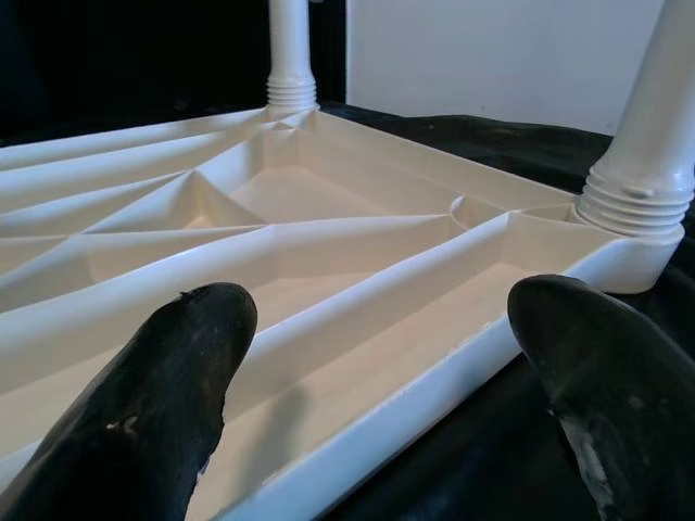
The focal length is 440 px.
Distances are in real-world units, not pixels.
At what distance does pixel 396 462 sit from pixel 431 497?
1.7cm

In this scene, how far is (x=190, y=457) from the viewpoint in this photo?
0.07 meters

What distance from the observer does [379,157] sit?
1.175ft

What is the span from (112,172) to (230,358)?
11.19 inches

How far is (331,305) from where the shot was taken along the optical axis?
0.598 ft

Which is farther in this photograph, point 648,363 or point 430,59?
point 430,59

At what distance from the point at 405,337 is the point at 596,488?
14.4cm

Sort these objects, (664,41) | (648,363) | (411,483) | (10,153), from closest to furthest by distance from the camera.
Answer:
(648,363) → (411,483) → (664,41) → (10,153)

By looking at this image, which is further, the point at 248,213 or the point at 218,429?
the point at 248,213

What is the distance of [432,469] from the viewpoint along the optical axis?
0.528ft

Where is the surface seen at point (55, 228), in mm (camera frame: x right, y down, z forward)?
(-165, -15, 248)

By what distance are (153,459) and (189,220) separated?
250mm

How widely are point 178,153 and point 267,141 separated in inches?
3.00

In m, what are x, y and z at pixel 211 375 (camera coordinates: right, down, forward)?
(-0.024, 0.021, 0.077)

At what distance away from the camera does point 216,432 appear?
0.08 meters

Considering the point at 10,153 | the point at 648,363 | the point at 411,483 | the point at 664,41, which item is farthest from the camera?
the point at 10,153

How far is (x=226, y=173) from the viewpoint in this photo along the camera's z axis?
0.34 m

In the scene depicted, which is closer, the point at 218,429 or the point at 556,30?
the point at 218,429

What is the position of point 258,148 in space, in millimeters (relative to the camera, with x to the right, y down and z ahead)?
(-77, -92, 381)

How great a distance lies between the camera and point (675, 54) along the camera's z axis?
0.22 metres

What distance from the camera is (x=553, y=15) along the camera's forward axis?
0.46 meters

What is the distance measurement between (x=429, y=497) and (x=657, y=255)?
0.20 metres

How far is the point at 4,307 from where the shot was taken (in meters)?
0.19
